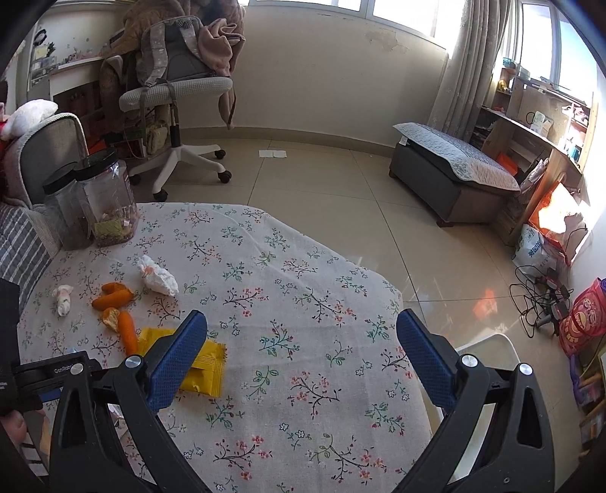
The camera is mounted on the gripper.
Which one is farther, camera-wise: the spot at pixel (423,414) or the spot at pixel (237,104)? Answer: spot at pixel (237,104)
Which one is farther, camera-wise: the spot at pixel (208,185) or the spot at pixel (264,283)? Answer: spot at pixel (208,185)
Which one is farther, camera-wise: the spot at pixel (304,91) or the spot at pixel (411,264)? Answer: spot at pixel (304,91)
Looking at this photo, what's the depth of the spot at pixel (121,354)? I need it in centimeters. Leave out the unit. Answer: 20.3
